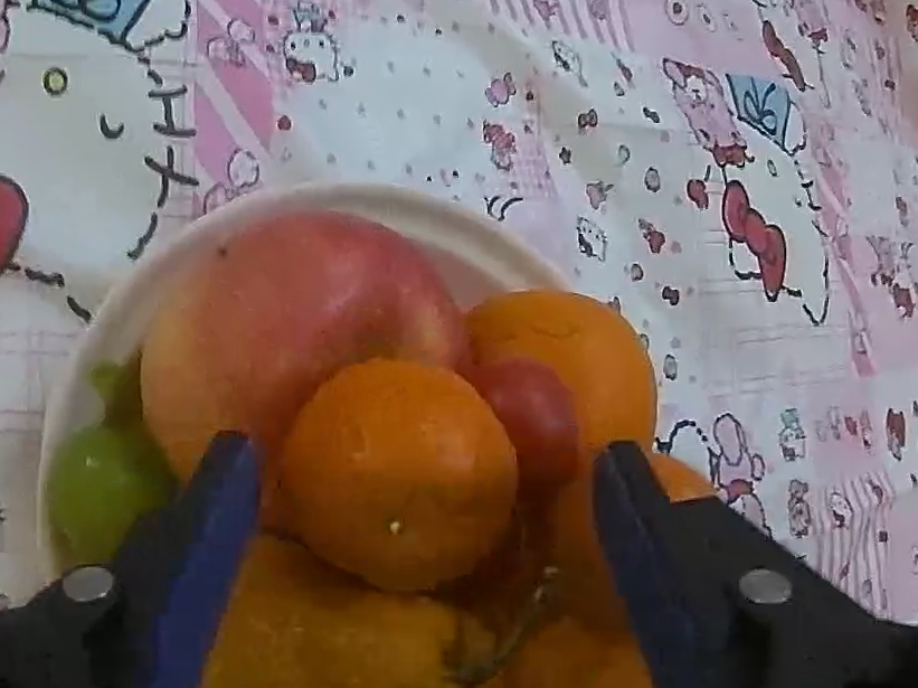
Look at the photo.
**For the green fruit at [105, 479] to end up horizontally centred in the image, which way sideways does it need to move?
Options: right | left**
right

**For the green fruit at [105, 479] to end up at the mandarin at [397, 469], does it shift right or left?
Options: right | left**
right

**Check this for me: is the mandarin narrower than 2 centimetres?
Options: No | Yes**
No

